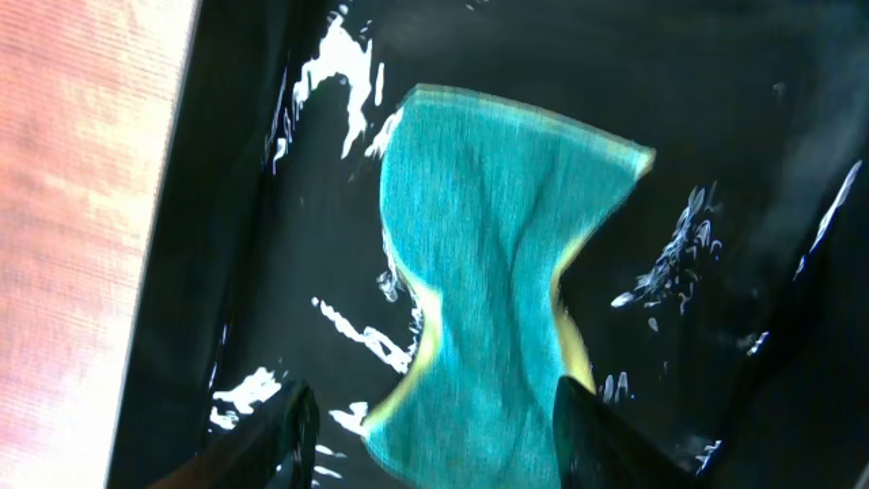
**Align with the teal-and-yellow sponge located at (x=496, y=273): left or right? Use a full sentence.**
Measured against the claw, the teal-and-yellow sponge located at (x=496, y=273) lies right.

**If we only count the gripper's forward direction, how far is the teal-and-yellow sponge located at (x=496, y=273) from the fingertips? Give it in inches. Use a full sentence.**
Along the tool axis, the teal-and-yellow sponge located at (x=496, y=273) sits beyond the tool tip by 0.9 inches.

